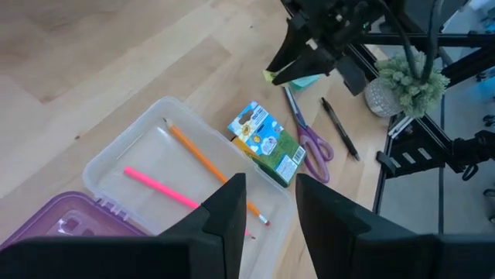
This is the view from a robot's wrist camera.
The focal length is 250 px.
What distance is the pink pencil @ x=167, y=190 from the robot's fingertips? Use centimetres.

19.9

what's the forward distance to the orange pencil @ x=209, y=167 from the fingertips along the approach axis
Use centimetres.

19.0

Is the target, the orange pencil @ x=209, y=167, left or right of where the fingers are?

left

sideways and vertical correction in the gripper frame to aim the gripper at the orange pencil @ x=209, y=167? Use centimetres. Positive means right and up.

[-6.1, -8.3]

